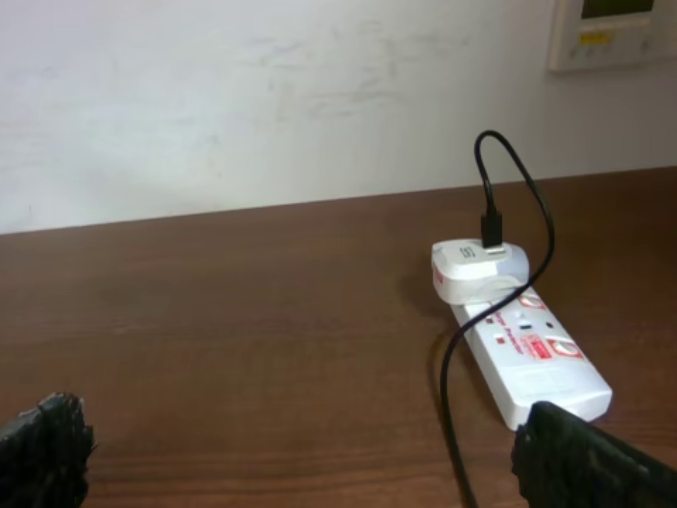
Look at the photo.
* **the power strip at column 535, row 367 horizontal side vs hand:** right
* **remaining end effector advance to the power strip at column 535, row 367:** 16 centimeters
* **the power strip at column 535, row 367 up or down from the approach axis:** down
